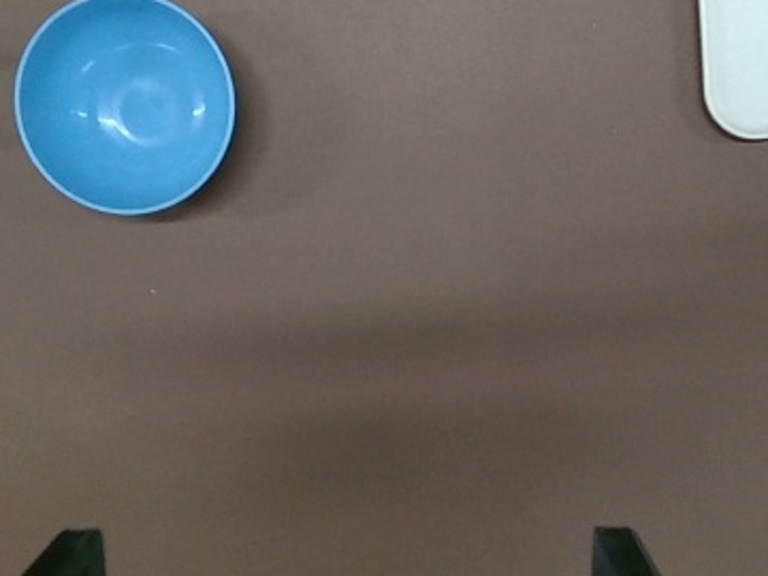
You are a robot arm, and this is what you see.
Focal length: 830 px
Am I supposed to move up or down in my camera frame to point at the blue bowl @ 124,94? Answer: up
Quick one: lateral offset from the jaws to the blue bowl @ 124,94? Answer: 17.2 cm to the left
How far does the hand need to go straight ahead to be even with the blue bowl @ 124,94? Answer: around 38.4 cm
